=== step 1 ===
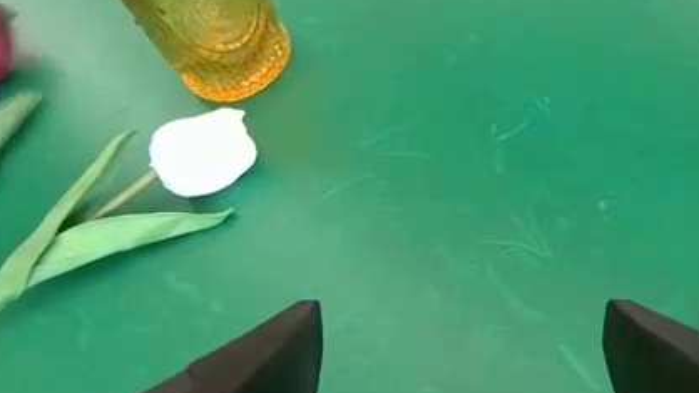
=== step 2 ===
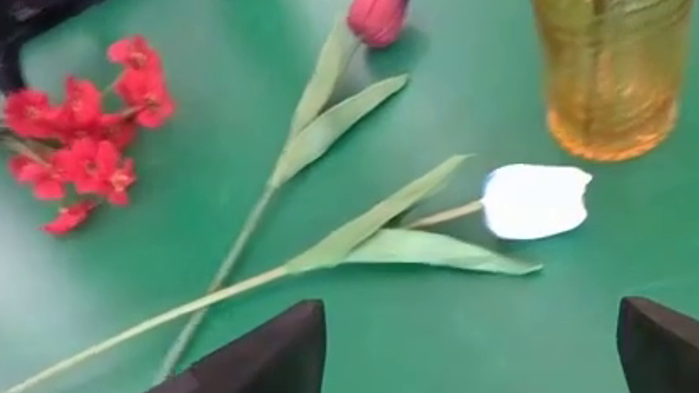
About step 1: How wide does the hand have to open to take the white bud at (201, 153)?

1.9 inches.

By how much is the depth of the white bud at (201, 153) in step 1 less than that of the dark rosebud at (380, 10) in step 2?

3.6 inches.

